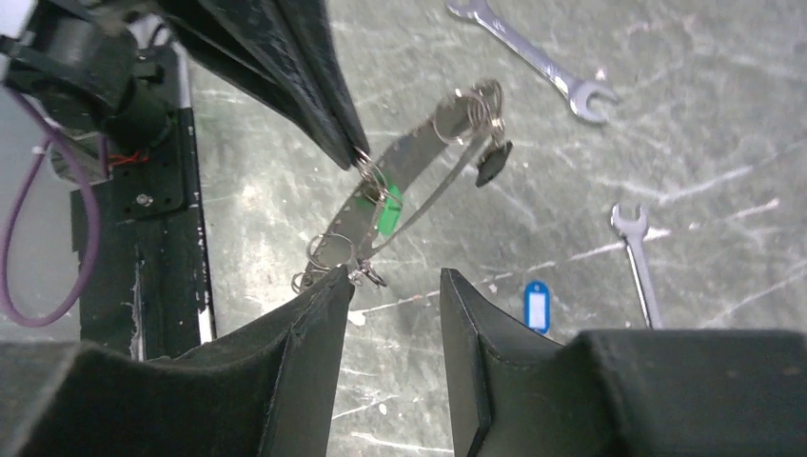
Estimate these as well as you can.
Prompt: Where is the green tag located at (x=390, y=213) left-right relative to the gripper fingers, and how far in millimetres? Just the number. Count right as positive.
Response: -3

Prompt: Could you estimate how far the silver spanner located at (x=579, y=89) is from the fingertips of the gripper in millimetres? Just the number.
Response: 368

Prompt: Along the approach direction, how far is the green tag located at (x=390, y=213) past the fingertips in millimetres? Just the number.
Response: 38

